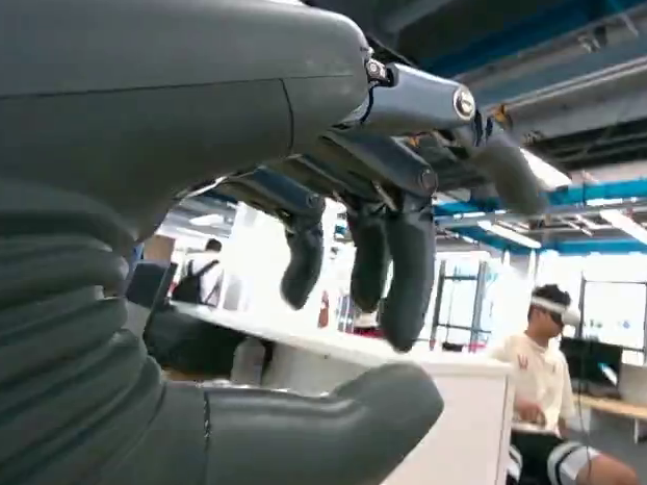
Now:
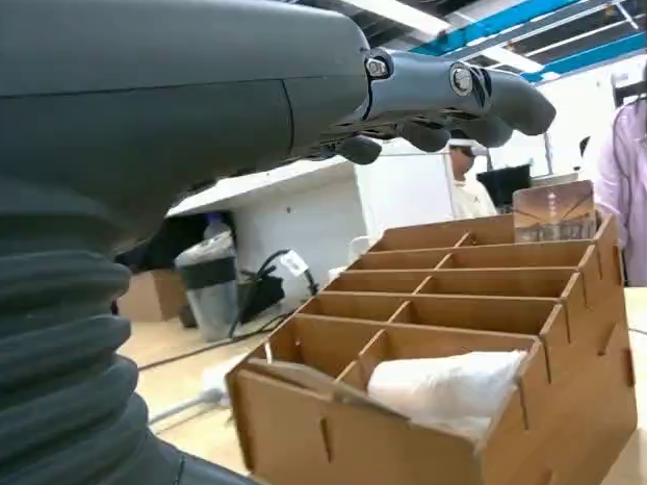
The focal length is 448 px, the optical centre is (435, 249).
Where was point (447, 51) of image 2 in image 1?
[564, 202]
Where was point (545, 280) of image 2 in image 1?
out of view
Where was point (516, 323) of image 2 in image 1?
out of view
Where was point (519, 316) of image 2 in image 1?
out of view
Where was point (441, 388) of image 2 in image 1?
out of view
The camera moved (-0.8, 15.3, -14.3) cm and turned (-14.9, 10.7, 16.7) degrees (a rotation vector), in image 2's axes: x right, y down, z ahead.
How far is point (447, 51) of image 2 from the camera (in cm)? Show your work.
In image 1: (564, 202)
Lens distortion: small
With the camera's turn undone = (564, 202) rotated by (14.9, -10.7, -16.7) degrees = (447, 58)
Disparity in y = 58 - 51 = 7 px, too small to triangulate
Depth ≈ 444.8 cm
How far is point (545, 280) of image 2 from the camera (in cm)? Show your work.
In image 1: out of view, so can't triangulate
Depth ≈ 24.0 cm
